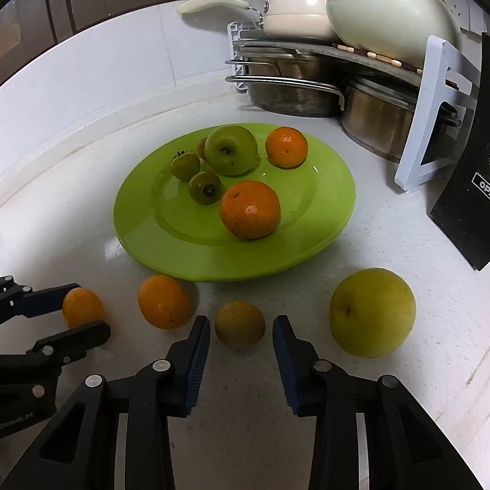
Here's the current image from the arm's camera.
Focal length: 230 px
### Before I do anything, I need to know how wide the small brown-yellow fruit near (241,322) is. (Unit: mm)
27 mm

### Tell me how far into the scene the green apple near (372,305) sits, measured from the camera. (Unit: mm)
97 mm

